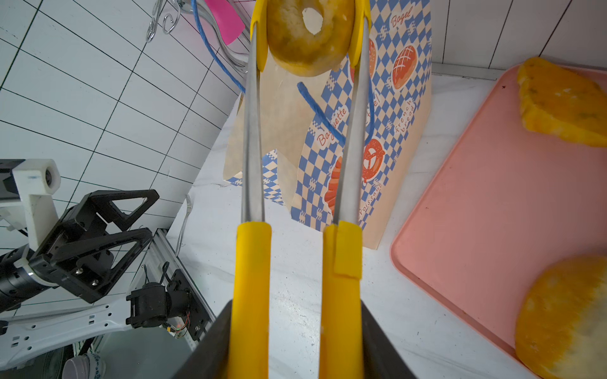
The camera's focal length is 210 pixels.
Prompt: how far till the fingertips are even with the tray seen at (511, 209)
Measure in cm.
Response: approx. 21.0 centimeters

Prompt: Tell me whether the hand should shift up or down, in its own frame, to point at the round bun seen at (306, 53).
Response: up

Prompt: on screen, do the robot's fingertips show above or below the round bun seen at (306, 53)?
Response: below

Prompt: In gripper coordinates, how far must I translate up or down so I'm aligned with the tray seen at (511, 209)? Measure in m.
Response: 0.078 meters down

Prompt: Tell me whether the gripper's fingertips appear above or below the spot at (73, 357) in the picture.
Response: above

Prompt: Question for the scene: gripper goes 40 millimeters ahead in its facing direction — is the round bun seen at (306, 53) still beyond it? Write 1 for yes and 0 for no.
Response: 1

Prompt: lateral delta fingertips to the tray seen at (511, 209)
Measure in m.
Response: 0.319 meters to the right

